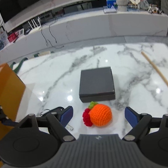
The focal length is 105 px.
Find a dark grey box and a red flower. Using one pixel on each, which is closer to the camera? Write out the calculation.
Dark grey box: pixel (96, 83), depth ≈ 21.9 cm
Red flower: pixel (87, 118), depth ≈ 18.1 cm
Depths: 18.1 < 21.9
Closer: red flower
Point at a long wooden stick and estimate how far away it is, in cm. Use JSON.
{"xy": [165, 80], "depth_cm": 23.4}
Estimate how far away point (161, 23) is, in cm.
97.9
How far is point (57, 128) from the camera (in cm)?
6.6
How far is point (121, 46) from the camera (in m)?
0.349
